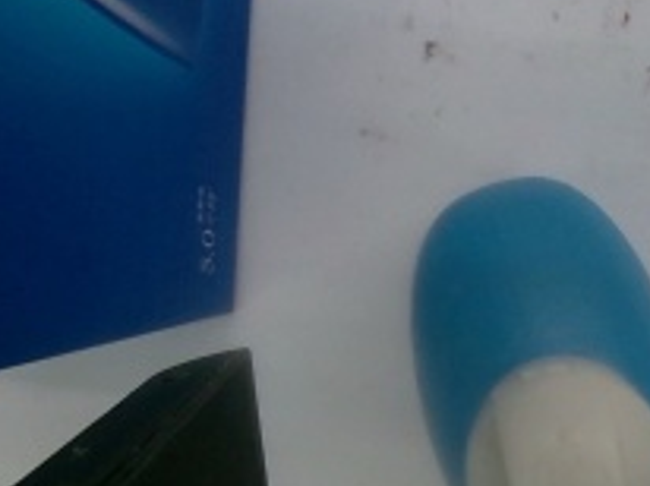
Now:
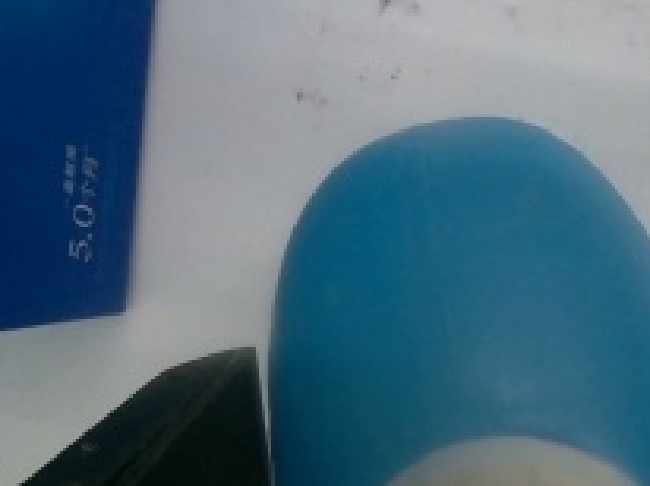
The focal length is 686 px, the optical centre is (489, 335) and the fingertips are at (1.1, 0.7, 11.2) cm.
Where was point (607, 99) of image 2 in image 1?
[609, 121]
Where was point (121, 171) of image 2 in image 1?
[228, 201]
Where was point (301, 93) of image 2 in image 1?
[364, 130]
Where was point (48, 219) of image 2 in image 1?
[180, 244]
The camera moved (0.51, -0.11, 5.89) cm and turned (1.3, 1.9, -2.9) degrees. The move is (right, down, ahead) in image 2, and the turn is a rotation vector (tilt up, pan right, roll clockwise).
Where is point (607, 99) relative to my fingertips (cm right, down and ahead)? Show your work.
Same point in image 1: (609, 121)
Lens distortion: small
Corrected for the turn = (609, 121) rotated by (-1.3, -1.9, 2.9) degrees = (595, 145)
Disparity in y = 145 - 99 = 46 px
Pixels from centre = 145 - 335 = -190 px
Depth = (focal length * move down - pixels from centre * move ahead) / disparity = (686 * (-0.11) - (-190) * 5.89) / 46 = (-75.46 - (-1119.1)) / 46 = 1043.64 / 46 = 22.7 cm
Right of the camera = (x - centre x) * depth / focal length = (607 - 489) * 22.7 / 686 = 3.9 cm
Down from the camera = (y - centre y) * depth / focal length = (99 - 335) * 22.7 / 686 = -7.8 cm
From the fingertips = (right, down, depth) - fingertips = (3.9, -7.8, 22.7) - (1.1, 0.7, 11.2) = (2.8, -8.5, 11.5) cm
Between the fingers? no
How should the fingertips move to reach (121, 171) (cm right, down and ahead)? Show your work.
Same point in image 1: (228, 201)
Lens distortion: small
Corrected for the turn = (228, 201) rotated by (-1.3, -1.9, 2.9) degrees = (210, 202)
Disparity in x = 210 - 121 = 89 px
Pixels from centre = 210 - 489 = -279 px
Depth = (focal length * move right - pixels from centre * move ahead) / disparity = (686 * 0.51 - (-279) * 5.89) / 89 = (349.86 - (-1643.31)) / 89 = 1993.17 / 89 = 22.4 cm
Right of the camera = (x - centre x) * depth / focal length = (121 - 489) * 22.4 / 686 = -12.0 cm
Down from the camera = (y - centre y) * depth / focal length = (171 - 335) * 22.4 / 686 = -5.4 cm
From the fingertips = (right, down, depth) - fingertips = (-12.0, -5.4, 22.4) - (1.1, 0.7, 11.2) = (-13.1, -6.1, 11.2) cm
Between the fingers? no
